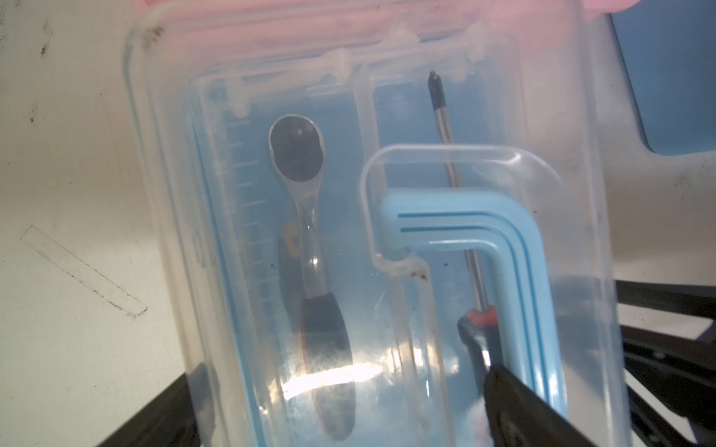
[request] Find out if the surface at 159,273 is farther than 130 millimetres from the camera
[reply] Yep.
[request] The surface at 64,73 or the surface at 628,114: which one is nearer the camera?
[reply] surface at 64,73
[request] The surface at 75,332 is how far from the camera? [mm] Digits only.
[reply] 181
[request] Along the viewing direction, how far away is the surface at 100,182? [mm] Digits only.
[reply] 179
[request] Give me the range from the camera to the surface at 604,103. [mm] Digits only.
[reply] 226
[request] What distance is there between the surface at 75,332 and the surface at 64,73? [mm] Digits only.
[reply] 164
